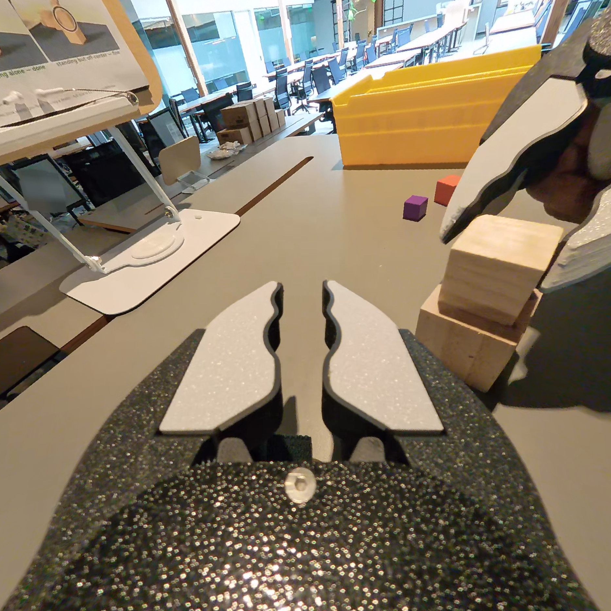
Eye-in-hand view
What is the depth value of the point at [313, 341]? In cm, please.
Approx. 21.8 centimeters.
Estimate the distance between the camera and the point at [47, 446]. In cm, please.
Approx. 19.1 centimeters.
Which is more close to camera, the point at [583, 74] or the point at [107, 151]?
The point at [583, 74].
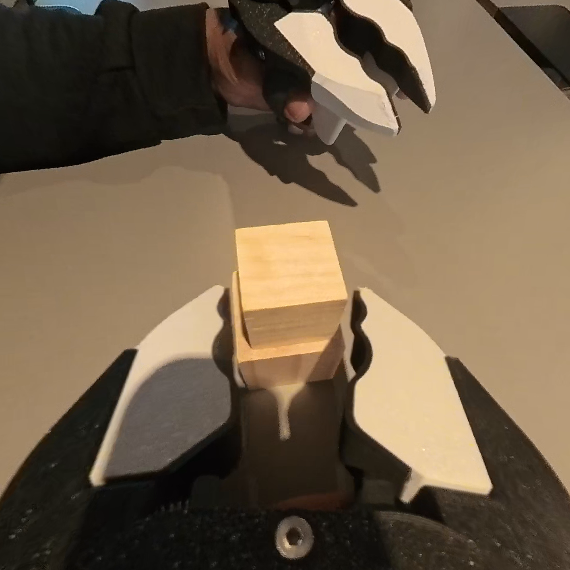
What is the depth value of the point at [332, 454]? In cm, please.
Approx. 16.7 centimeters.
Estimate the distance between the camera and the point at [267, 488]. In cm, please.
Approx. 15.8 centimeters.
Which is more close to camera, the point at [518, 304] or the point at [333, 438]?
The point at [333, 438].
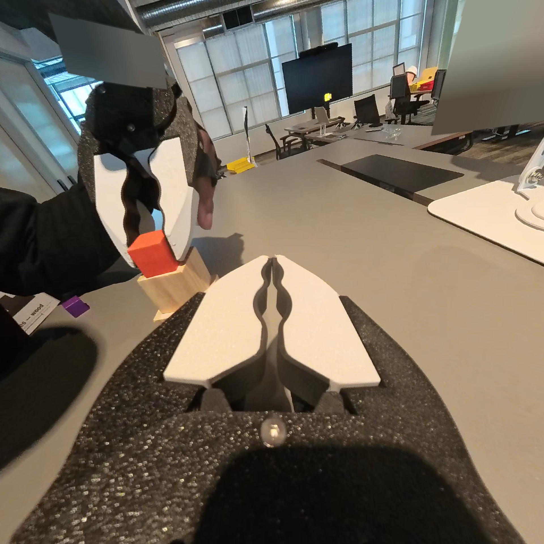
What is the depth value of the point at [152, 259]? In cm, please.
Approx. 16.8 centimeters.
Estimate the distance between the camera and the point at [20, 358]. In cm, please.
Approx. 28.3 centimeters.
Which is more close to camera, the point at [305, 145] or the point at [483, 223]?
The point at [483, 223].
